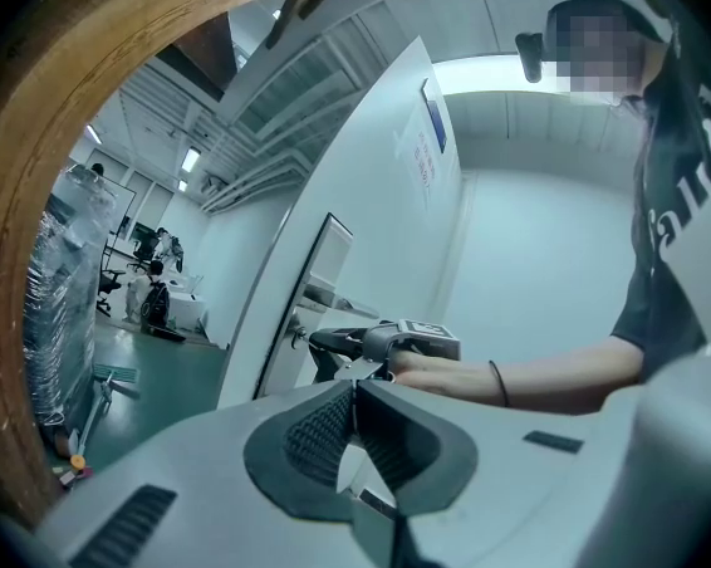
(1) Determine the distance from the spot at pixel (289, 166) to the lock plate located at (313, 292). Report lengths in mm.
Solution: 2629 millimetres
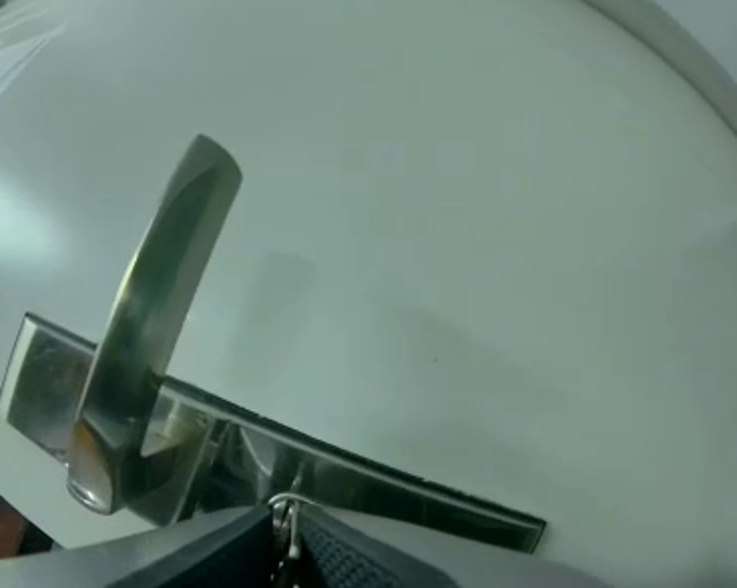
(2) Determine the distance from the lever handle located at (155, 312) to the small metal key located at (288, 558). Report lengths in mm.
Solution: 93 millimetres
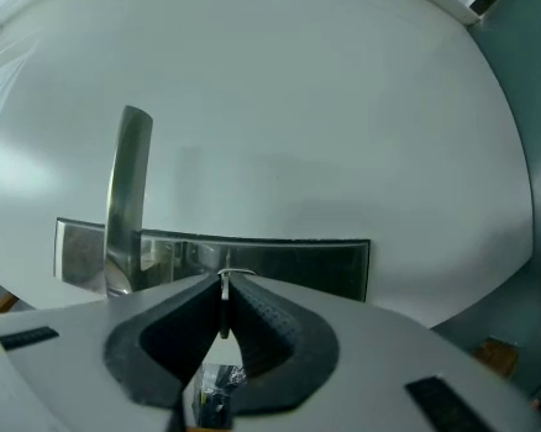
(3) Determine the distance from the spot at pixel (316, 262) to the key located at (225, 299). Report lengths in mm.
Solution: 105 millimetres
